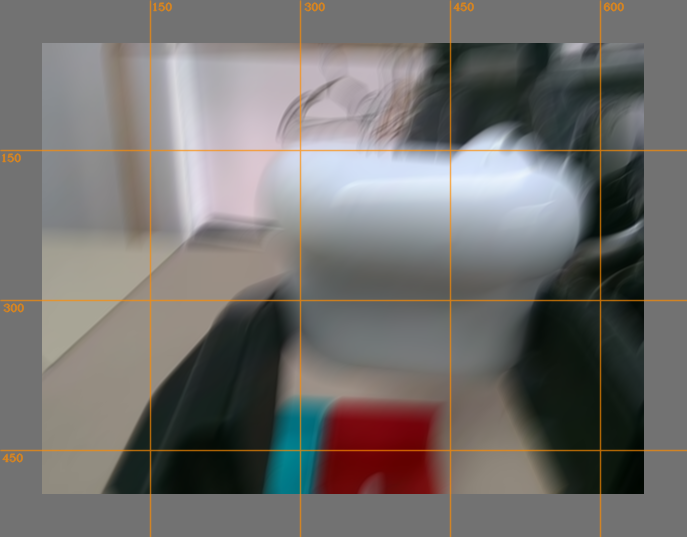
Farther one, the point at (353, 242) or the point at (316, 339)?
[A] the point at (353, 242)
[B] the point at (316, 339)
B

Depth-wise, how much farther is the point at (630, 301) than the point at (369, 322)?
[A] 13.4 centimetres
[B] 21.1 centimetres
B

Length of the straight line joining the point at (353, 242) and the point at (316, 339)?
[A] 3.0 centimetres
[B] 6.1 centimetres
A

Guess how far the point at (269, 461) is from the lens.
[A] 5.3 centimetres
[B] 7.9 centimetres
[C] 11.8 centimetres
B

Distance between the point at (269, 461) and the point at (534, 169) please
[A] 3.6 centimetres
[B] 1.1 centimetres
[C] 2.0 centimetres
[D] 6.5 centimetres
D

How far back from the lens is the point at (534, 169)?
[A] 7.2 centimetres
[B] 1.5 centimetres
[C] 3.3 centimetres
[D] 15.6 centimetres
A

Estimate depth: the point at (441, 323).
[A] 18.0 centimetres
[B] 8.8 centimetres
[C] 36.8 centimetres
B

